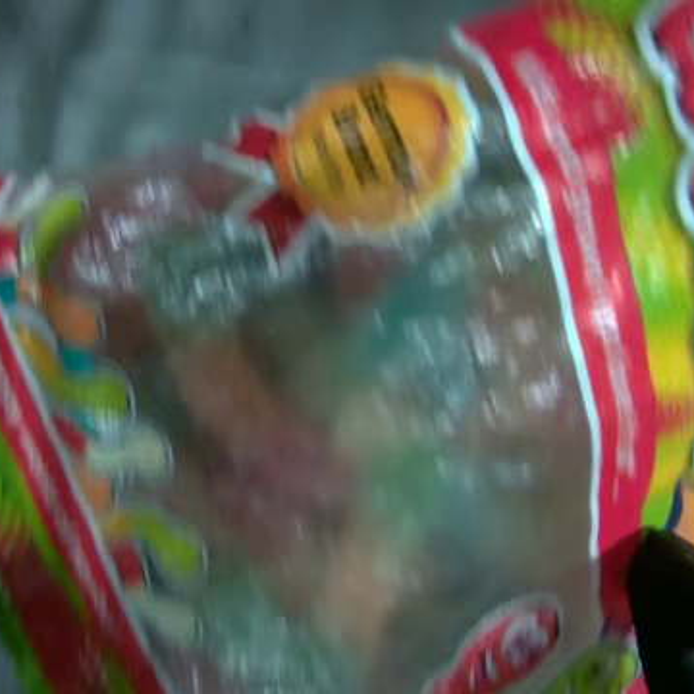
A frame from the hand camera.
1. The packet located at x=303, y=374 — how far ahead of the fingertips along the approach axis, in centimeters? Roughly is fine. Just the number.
1
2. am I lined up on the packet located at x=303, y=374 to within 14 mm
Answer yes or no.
No
